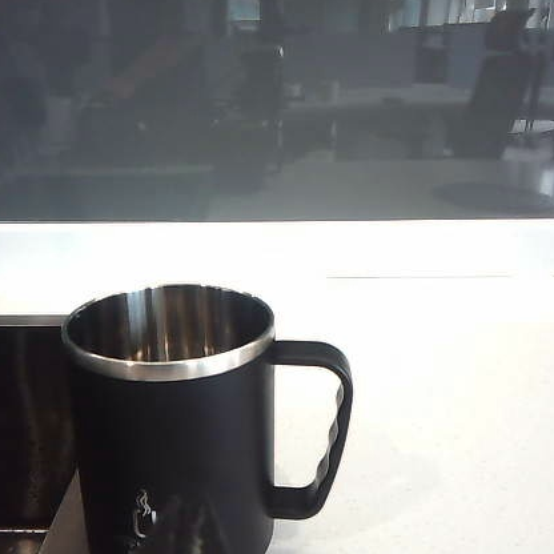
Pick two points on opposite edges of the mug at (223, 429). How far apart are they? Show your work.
Physical span ≈ 10.7 cm
Opposite edges: (77, 448), (350, 414)
Span in the image = √((350 − 77)² + (448 − 414)²) = 275 px
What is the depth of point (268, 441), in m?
0.247
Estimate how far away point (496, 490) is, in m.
0.311
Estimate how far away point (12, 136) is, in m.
0.597
